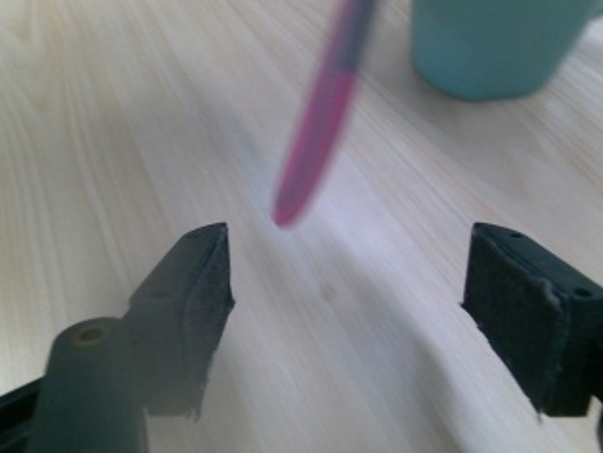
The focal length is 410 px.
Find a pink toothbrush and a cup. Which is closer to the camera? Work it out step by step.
Pink toothbrush: pixel (328, 102), depth: about 19.8 cm
Cup: pixel (490, 44), depth: about 16.3 cm
Depths: 16.3 < 19.8
Closer: cup
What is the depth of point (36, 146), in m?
0.20
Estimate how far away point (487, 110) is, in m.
0.19
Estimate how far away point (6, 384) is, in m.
0.14
